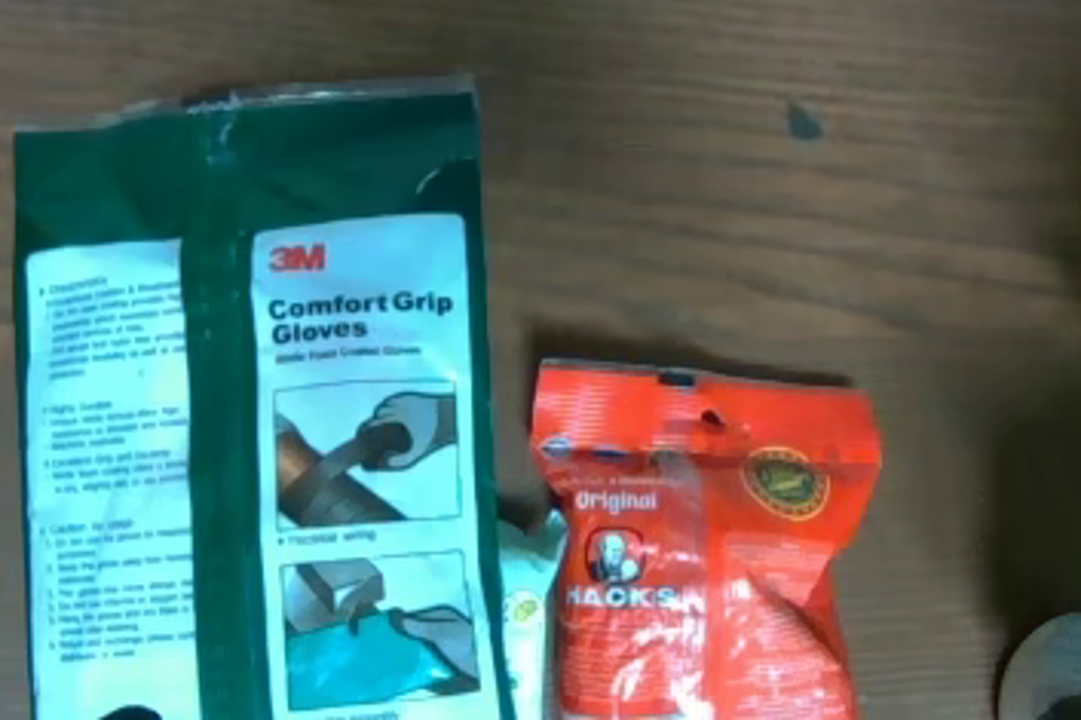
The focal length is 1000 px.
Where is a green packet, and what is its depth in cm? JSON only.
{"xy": [249, 228], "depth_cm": 28.2}
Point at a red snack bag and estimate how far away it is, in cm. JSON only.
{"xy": [711, 470], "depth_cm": 30.3}
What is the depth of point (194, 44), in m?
0.311
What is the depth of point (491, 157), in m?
0.328
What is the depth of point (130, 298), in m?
0.281
